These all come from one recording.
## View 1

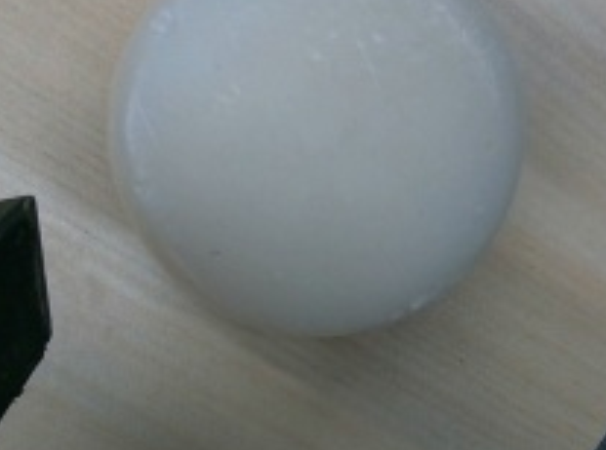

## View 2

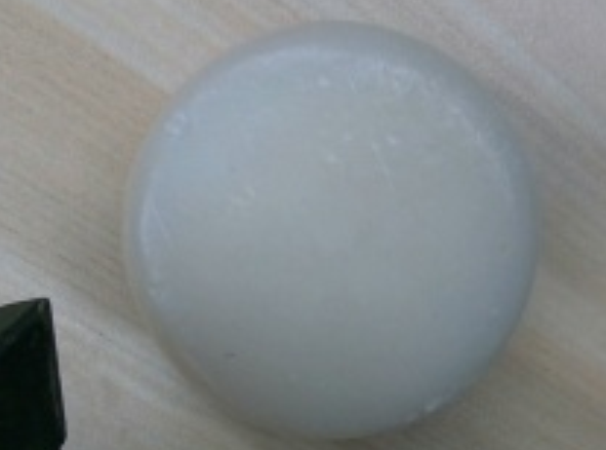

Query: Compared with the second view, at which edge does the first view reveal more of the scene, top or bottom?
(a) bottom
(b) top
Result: (a) bottom
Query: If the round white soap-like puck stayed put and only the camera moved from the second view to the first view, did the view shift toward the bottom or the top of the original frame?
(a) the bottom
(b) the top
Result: (a) the bottom
